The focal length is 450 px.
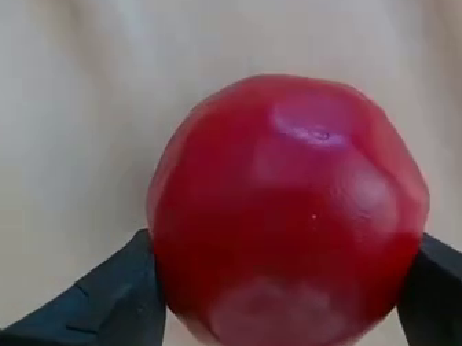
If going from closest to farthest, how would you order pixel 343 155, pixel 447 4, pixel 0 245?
pixel 343 155 → pixel 447 4 → pixel 0 245

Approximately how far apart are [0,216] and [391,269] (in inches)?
4.78

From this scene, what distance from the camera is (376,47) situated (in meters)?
0.127

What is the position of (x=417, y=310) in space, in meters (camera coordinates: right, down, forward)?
(0.039, 0.029, 0.091)

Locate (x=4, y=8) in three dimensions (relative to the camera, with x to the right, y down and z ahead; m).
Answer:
(-0.068, -0.050, 0.137)

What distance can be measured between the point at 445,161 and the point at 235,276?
8.0 cm

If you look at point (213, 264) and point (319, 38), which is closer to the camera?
point (213, 264)

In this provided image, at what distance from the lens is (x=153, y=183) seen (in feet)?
0.317

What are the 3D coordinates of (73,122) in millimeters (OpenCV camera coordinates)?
(-48, -15, 139)

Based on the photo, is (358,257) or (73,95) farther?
(73,95)

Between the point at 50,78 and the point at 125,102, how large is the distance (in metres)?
0.025

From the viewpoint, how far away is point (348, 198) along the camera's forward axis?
79mm

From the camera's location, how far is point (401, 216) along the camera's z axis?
0.083 meters

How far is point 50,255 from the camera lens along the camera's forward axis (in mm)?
146

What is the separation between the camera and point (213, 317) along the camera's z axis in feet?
0.291

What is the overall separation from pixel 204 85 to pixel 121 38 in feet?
0.094

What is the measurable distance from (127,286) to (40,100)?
0.088 meters

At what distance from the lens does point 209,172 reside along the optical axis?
0.083 metres

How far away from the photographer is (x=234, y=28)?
13.1cm

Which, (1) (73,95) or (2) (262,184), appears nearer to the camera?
(2) (262,184)

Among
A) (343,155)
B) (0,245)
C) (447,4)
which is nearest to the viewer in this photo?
(343,155)

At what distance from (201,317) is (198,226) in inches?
0.80

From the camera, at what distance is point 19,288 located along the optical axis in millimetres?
148
